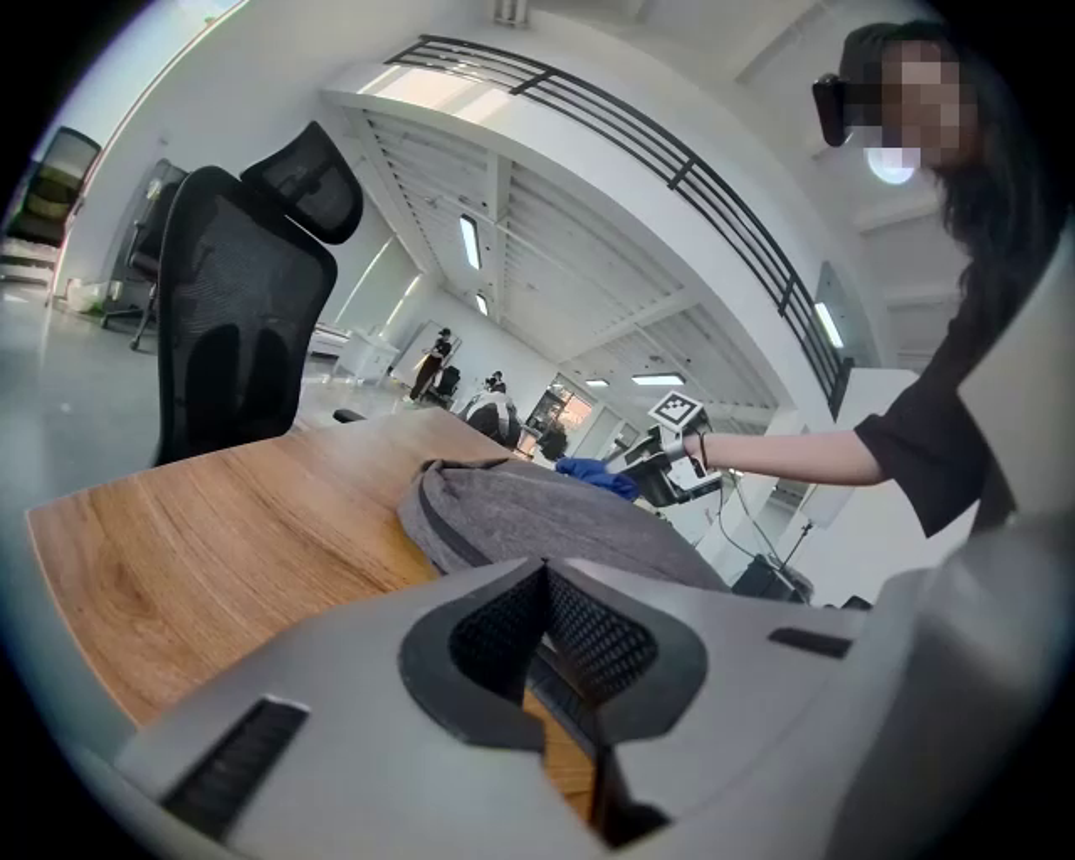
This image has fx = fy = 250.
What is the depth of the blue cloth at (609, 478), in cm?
43.3
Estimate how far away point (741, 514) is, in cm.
193.3
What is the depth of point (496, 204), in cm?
197.8
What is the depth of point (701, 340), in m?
2.38
